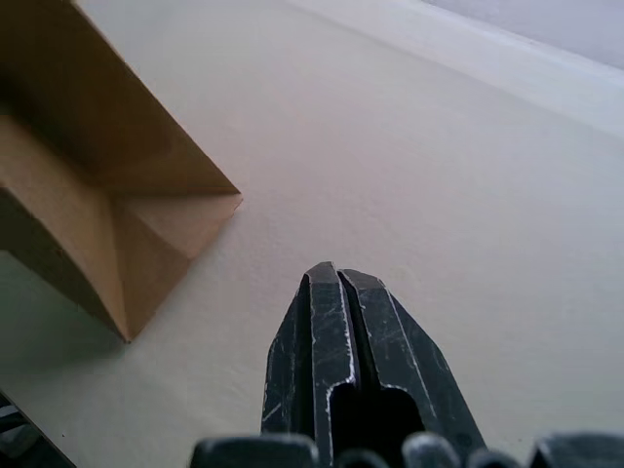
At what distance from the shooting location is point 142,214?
7.19 inches

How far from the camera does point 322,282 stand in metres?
0.078

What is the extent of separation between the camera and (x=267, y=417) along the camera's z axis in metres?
0.059

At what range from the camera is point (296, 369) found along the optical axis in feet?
0.203

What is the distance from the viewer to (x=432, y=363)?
0.063 metres

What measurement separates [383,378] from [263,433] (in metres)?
0.020

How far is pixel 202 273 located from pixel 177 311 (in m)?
0.019

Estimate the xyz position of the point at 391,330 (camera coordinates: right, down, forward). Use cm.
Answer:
(1.5, 1.7, 6.7)

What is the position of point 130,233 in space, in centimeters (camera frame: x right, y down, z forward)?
(-8.2, 0.0, 17.7)

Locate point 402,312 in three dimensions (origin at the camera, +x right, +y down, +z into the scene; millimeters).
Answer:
(18, 15, 71)

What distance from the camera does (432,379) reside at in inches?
2.38

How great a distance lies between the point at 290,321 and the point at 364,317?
0.014m

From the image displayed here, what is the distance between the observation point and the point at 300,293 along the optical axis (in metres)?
0.078

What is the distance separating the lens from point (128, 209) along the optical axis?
0.185 metres

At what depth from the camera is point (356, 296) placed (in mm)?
73
